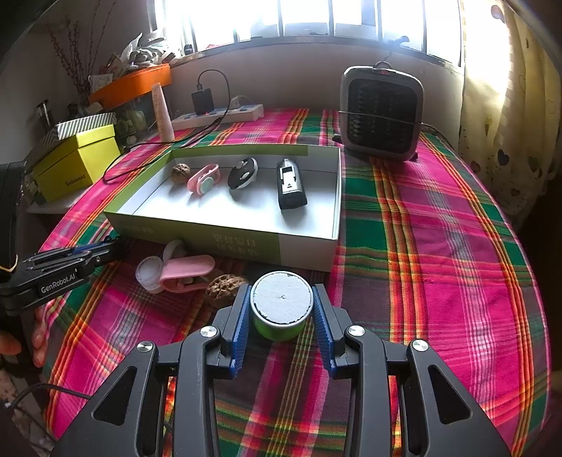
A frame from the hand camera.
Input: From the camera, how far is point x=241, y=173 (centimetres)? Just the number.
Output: 23.5
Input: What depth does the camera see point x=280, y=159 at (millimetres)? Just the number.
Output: 255
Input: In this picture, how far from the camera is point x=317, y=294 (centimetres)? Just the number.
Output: 11.0
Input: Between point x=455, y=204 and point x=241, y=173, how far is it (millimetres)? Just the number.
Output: 270
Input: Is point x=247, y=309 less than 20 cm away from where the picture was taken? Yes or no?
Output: yes
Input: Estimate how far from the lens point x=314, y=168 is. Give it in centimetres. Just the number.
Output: 25.2
